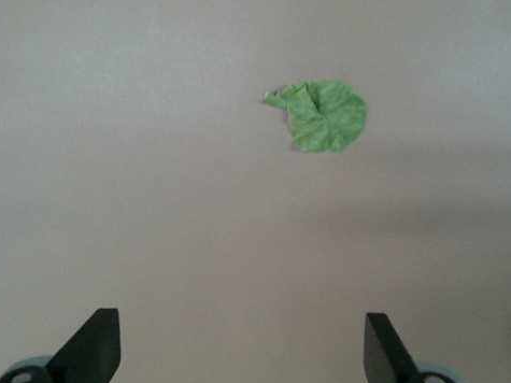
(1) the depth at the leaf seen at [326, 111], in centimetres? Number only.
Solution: 59.5
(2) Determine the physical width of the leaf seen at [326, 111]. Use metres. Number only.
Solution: 0.108
